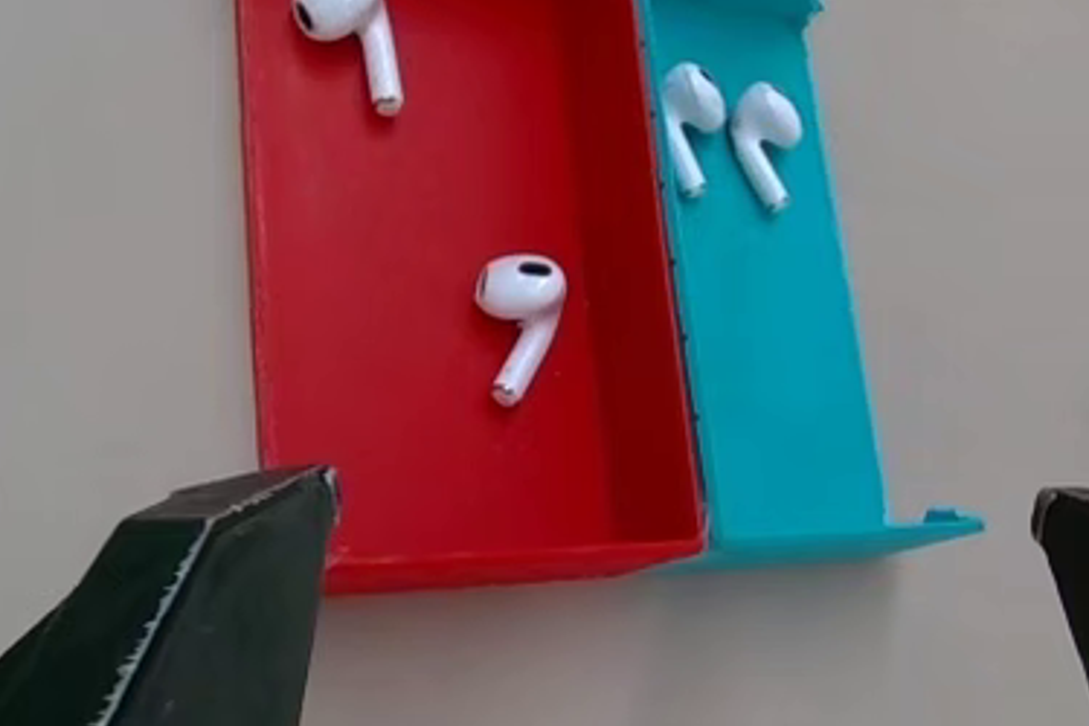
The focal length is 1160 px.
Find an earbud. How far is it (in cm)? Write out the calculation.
Location: (521, 286)
Opposite edges: (521, 254), (521, 399)
Size in the image = 399 - 254 = 145 px
Actual size: about 2.9 cm
Depth = focal length * actual size / size in the image = 1160 * 2.9 / 145 = 23.2 cm
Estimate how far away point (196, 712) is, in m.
0.069
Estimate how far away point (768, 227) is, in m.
0.277
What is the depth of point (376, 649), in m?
0.205
